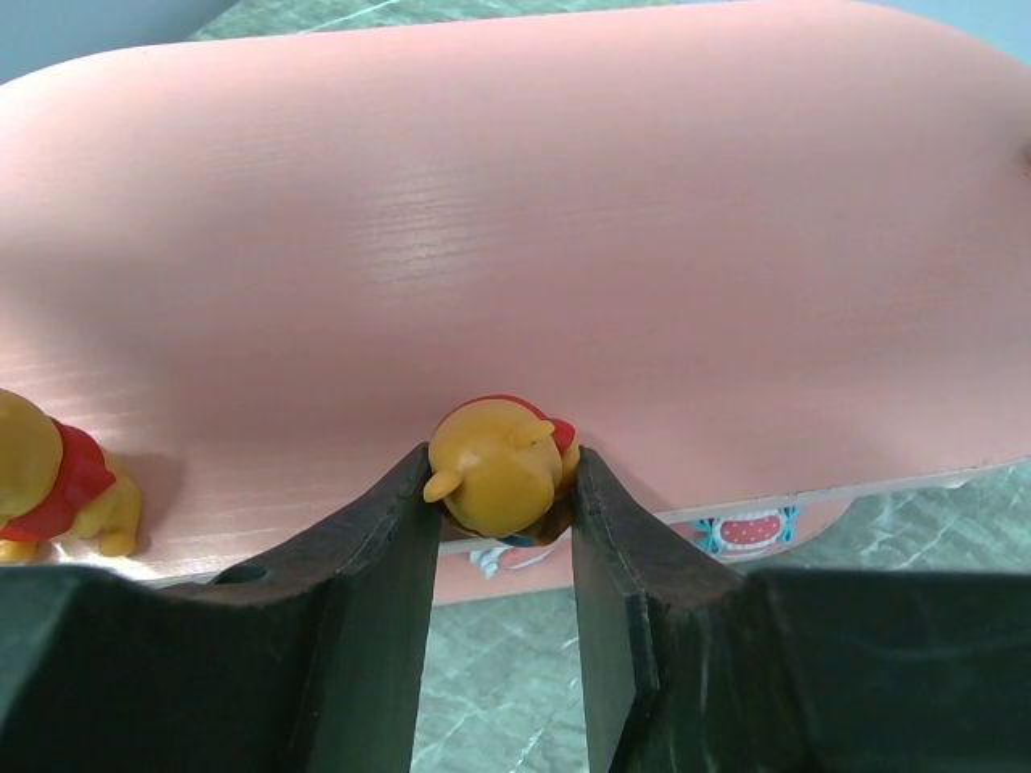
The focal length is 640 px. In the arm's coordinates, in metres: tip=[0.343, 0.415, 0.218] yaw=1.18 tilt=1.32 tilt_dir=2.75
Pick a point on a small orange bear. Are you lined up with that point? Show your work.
Small orange bear: pixel (500, 464)
Spot straight below the gripper: (505, 461)
Gap right in the picture ≈ 0.002 m
Gap up in the picture ≈ -0.014 m
Picture right, in the arm's axes = (cos(yaw), sin(yaw)) = (cos(1.18), sin(1.18)) = (0.381, 0.925)
Picture up, in the arm's axes = (-sin(yaw), cos(yaw)) = (-0.925, 0.381)
Move = gap right × picture right + gap up × picture up = 0.002 × (0.381, 0.925) + (-0.014) × (-0.925, 0.381) = (0.014, -0.003) m
Target = tip + move = (0.343, 0.415) + (0.014, -0.003) = (0.357, 0.412) m
Distance to move = √(0.014² + (-0.003)²) = 0.014 m
Lined up (within 0.02 m)? 0.014 < 0.02, so yes
